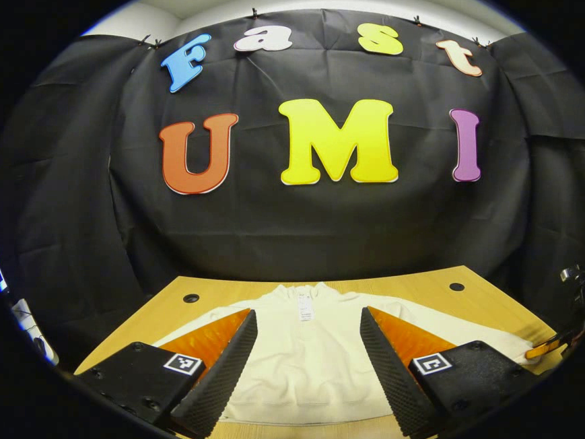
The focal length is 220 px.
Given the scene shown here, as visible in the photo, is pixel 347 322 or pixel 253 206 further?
pixel 253 206

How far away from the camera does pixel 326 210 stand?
601 mm

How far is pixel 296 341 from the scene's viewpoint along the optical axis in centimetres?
35.9

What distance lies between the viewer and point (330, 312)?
1.587ft

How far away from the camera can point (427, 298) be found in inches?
18.65

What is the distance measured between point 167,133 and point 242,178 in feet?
1.215

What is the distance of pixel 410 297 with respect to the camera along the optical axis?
50.0 centimetres

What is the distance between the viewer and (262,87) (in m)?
0.565

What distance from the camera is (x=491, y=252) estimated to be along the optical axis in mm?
578

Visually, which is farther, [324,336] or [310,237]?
[310,237]

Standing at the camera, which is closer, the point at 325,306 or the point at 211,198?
the point at 325,306

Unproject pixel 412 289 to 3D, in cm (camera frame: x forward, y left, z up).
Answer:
(53.5, -35.1, -23.9)

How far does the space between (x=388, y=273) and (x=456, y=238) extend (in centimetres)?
28.7

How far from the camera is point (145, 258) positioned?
70.2 cm

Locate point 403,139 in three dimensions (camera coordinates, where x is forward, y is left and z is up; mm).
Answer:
(533, -321, 271)

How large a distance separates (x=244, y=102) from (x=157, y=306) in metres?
0.766

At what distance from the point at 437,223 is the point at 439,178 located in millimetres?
171

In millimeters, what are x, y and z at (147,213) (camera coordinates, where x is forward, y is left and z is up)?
(663, 539, 26)

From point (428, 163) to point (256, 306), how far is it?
0.688 m

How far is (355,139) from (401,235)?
14.00 inches

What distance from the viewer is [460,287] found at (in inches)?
18.80
